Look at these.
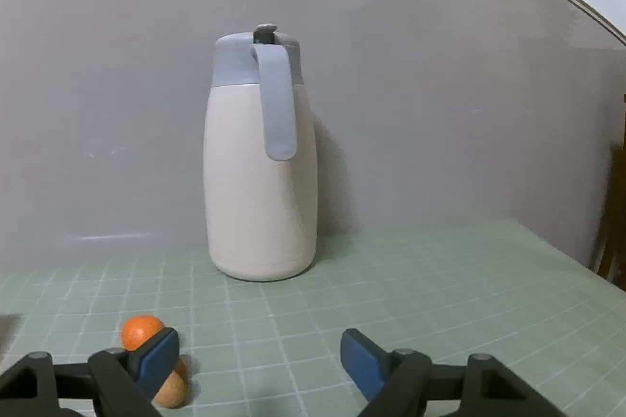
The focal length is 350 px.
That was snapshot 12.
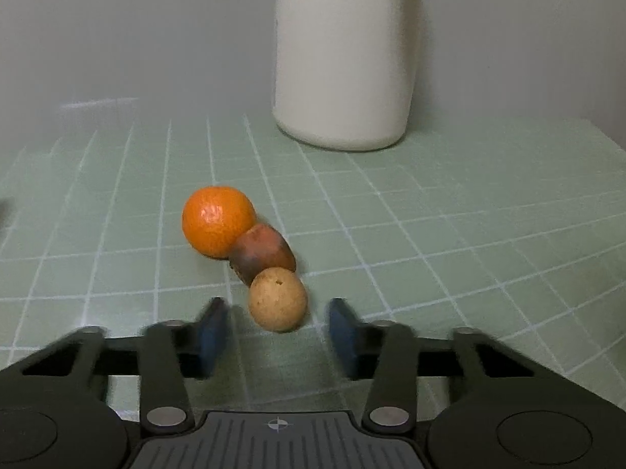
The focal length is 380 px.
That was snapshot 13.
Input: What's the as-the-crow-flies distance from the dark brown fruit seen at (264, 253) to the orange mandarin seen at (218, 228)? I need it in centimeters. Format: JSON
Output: {"result_cm": 3.0}
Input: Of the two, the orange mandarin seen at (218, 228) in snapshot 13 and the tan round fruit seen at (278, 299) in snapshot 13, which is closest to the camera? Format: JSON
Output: {"result": "tan round fruit"}
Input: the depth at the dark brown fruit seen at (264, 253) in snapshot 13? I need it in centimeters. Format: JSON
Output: {"result_cm": 16.5}
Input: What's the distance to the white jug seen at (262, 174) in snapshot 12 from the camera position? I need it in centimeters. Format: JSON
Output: {"result_cm": 33.4}
